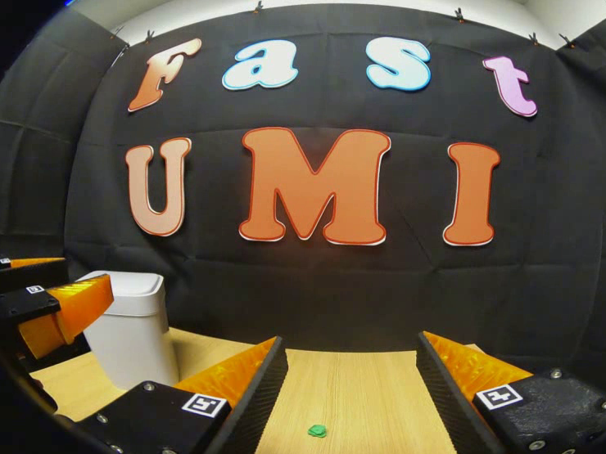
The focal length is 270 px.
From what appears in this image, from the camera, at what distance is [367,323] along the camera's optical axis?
68.0cm

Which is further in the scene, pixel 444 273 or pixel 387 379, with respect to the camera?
pixel 444 273

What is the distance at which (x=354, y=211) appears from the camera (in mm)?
641

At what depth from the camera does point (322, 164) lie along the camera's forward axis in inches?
25.15

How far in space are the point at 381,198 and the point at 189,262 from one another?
0.567 m

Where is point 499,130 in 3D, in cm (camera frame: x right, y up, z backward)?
(57.9, 33.7, -57.2)

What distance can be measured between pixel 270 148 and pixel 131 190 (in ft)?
1.510

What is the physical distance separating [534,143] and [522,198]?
0.229 metres

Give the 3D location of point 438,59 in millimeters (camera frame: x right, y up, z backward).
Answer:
(399, 604, -573)

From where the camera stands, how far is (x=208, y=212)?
67.9 centimetres

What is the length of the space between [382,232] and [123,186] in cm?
80.1

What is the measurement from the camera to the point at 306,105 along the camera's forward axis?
63.6 cm

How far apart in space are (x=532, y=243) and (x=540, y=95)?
63.7 centimetres

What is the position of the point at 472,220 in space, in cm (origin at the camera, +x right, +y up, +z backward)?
(46.4, 2.0, -60.9)

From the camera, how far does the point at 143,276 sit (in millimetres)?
543

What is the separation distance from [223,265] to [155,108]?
1.985 feet

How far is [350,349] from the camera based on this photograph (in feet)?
2.291

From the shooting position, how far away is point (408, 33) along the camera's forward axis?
58.5 centimetres

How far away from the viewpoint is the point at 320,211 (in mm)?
650
